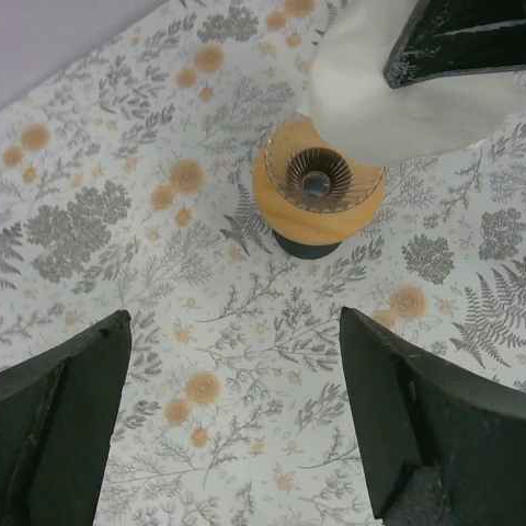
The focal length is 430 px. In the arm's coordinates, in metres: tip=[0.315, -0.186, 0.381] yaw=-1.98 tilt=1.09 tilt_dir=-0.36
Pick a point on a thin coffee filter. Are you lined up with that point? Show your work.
Thin coffee filter: at (379, 125)
Where the gripper would land if it went straight down: (266, 349)
Error right in the picture ≈ 0.076 m
Error up in the picture ≈ 0.119 m
Picture right, in the arm's axes = (cos(yaw), sin(yaw)) = (cos(-1.98), sin(-1.98)) = (-0.398, -0.917)
Picture up, in the arm's axes = (-sin(yaw), cos(yaw)) = (0.917, -0.398)
Move = error right * picture right + error up * picture up = 0.076 * (-0.398, -0.917) + 0.119 * (0.917, -0.398) = (0.079, -0.117) m
New position = tip + move = (0.315, -0.186) + (0.079, -0.117) = (0.394, -0.303) m
Distance to move = sqrt(0.079^2 + (-0.117)^2) = 0.141 m
Lined up (within 0.02 m)? 0.141 >= 0.02, so no
